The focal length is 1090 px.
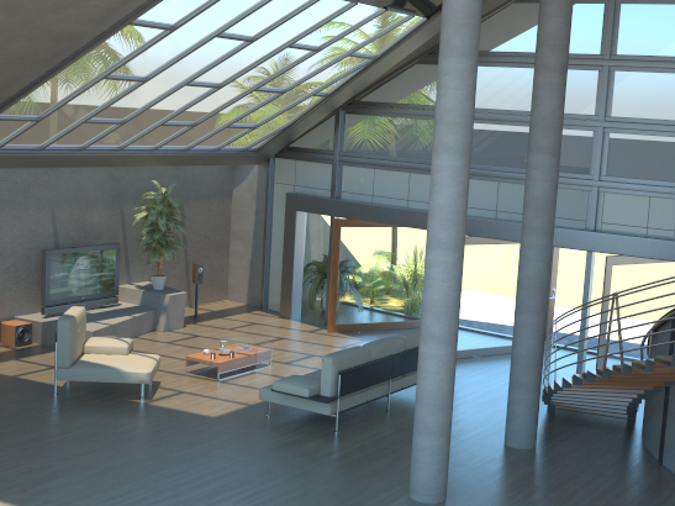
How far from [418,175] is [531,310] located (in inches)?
230

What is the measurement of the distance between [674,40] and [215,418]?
27.2ft

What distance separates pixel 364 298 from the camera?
1912 centimetres

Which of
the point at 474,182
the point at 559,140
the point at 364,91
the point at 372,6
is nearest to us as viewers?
the point at 559,140

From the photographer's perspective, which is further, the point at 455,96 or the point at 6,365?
the point at 6,365

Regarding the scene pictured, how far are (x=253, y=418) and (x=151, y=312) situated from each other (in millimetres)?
5174

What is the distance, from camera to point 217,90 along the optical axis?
51.6ft

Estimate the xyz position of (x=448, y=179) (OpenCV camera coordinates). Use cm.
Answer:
(106, -70, 1043)

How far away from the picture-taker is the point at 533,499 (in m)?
11.1

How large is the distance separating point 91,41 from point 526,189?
17.3 ft

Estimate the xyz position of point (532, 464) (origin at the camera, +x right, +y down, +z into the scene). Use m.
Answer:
(2.20, 2.39, 12.22)

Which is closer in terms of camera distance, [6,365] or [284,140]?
[6,365]

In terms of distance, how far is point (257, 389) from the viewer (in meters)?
14.9

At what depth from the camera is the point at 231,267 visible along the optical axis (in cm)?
2134

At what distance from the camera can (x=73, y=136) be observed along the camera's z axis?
15565 millimetres

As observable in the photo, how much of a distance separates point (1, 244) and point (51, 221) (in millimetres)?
1000

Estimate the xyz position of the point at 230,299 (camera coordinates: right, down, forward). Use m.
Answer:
(-2.08, 0.90, 21.41)

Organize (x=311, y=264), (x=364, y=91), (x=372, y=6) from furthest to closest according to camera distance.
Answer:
(x=311, y=264), (x=364, y=91), (x=372, y=6)

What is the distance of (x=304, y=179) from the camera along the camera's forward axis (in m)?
19.8

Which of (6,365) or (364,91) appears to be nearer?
(6,365)

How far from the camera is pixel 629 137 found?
15.8m

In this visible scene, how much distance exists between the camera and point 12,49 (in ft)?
40.2

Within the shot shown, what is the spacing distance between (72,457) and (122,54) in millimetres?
4821
